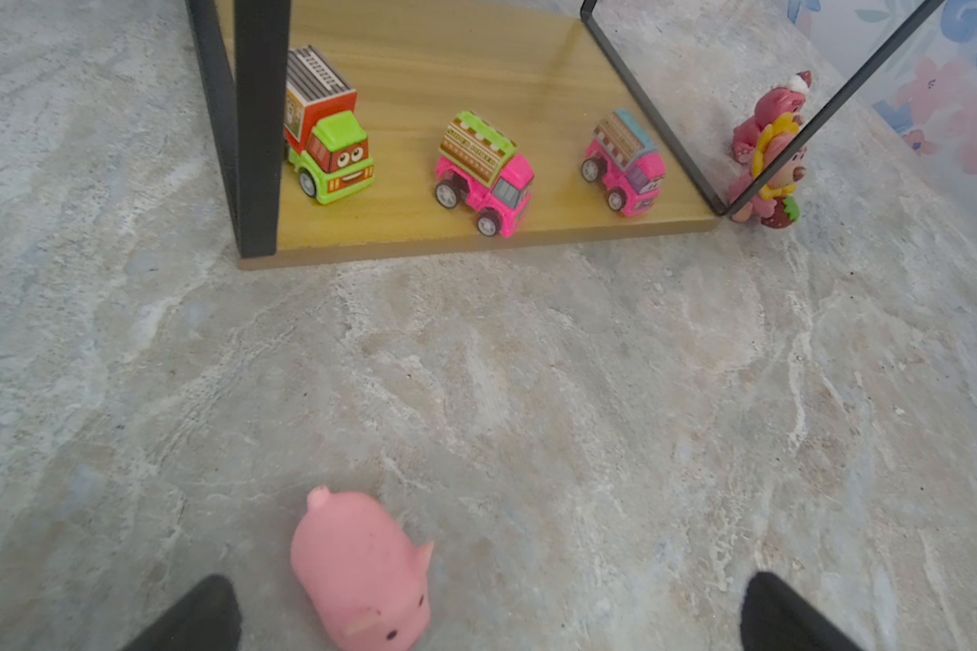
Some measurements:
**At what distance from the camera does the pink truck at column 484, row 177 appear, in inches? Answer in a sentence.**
Seen from the camera, the pink truck at column 484, row 177 lies at a depth of 9.4 inches.

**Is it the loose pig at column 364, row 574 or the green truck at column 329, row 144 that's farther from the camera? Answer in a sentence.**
When the loose pig at column 364, row 574 and the green truck at column 329, row 144 are compared by camera distance, the farther is the green truck.

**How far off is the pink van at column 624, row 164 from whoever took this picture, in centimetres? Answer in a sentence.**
The pink van at column 624, row 164 appears at a camera distance of 29.0 centimetres.

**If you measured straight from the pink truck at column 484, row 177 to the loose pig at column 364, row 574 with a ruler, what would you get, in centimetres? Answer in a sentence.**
The 3D distance between the pink truck at column 484, row 177 and the loose pig at column 364, row 574 comes to 15.7 centimetres.

